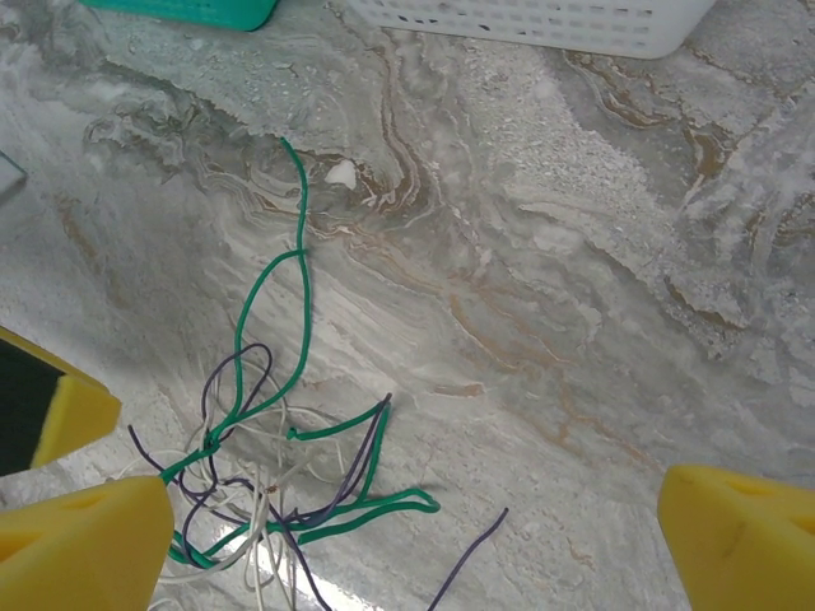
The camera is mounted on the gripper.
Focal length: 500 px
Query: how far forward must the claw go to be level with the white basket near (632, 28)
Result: About 20.2 centimetres.
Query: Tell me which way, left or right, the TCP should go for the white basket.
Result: Right.
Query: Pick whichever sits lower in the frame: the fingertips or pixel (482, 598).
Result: Pixel (482, 598).
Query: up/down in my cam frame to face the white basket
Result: Up.
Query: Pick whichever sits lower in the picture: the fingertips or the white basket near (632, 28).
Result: The fingertips.
